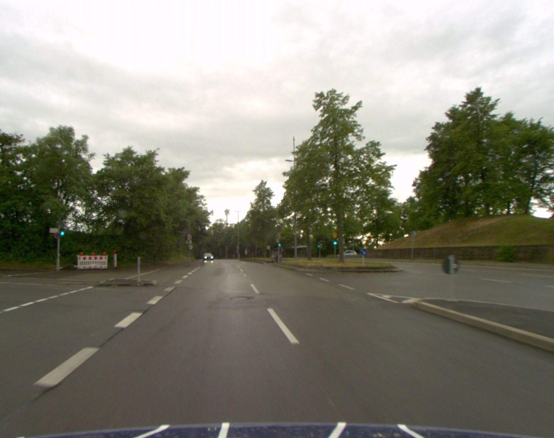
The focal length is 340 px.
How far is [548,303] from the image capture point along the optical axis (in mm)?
9506

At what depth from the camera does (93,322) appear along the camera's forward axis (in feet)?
23.2

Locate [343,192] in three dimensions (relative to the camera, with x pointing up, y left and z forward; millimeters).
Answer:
(1533, -3757, 21740)

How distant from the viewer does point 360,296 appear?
10.5 m

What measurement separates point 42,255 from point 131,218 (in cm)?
693

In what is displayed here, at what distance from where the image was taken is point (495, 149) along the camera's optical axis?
40045 mm

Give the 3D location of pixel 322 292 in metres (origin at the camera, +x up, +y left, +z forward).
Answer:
(-2.45, -1.39, 11.43)

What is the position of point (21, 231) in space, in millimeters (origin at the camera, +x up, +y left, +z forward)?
(-811, 18185, 21888)

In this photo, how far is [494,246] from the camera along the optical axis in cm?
2975

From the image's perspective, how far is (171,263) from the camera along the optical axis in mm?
31148

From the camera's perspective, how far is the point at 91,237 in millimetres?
27964

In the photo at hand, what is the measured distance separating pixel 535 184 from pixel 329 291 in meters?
39.9

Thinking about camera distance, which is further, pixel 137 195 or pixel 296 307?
pixel 137 195

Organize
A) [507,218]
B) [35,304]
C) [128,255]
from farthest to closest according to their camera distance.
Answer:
1. [507,218]
2. [128,255]
3. [35,304]

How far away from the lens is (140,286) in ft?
43.6

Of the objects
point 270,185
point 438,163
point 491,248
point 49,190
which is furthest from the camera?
point 270,185

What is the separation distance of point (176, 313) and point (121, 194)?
77.3 ft

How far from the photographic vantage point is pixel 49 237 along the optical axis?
22574 mm

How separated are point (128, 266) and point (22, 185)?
378 inches

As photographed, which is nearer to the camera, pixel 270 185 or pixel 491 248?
pixel 491 248

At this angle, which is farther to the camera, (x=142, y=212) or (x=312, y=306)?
(x=142, y=212)

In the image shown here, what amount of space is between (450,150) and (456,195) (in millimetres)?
5361

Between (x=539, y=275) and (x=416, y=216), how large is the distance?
1841 inches
